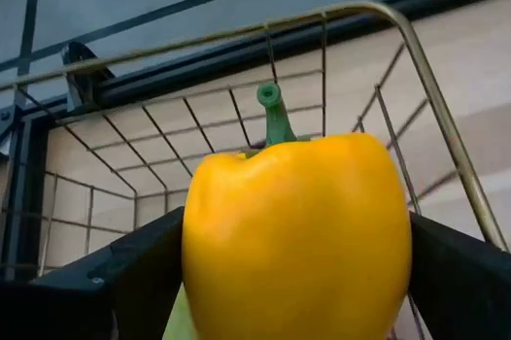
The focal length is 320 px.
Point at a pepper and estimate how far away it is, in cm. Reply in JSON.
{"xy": [296, 233], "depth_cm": 7.7}
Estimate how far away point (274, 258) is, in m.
0.077
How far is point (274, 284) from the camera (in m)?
0.077
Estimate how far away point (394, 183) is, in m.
0.086
